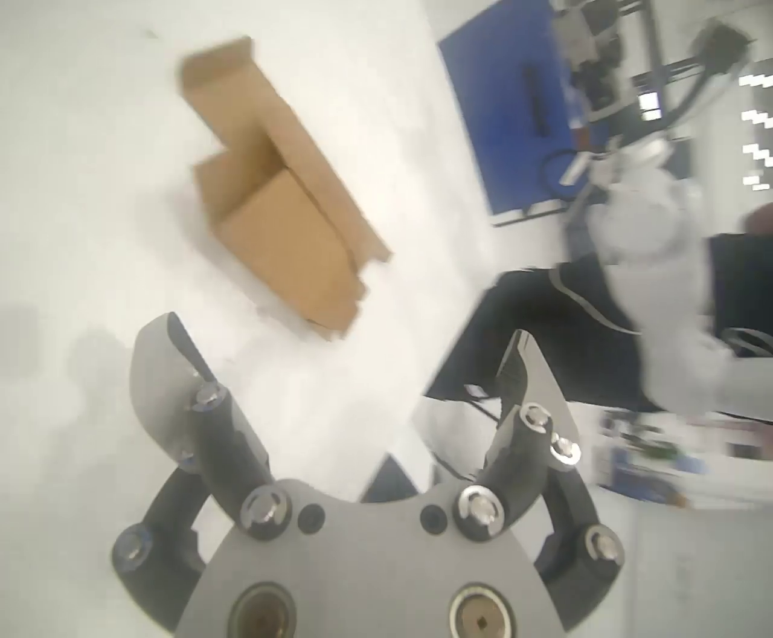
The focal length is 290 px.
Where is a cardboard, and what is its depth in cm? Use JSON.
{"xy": [275, 200], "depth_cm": 20.3}
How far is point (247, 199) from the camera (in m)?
0.20
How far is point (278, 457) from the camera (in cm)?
22.9
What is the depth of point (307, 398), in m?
0.25
